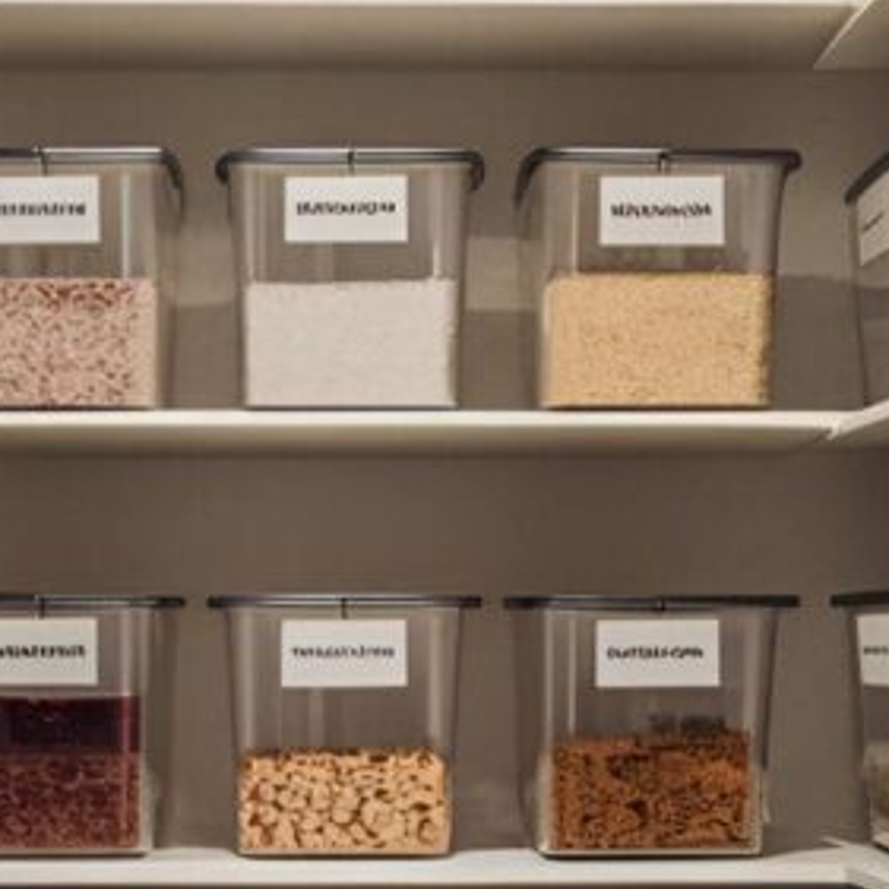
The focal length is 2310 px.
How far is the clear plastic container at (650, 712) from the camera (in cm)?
209.6
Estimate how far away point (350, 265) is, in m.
2.072
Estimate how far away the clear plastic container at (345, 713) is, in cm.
208.6
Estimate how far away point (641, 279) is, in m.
2.082
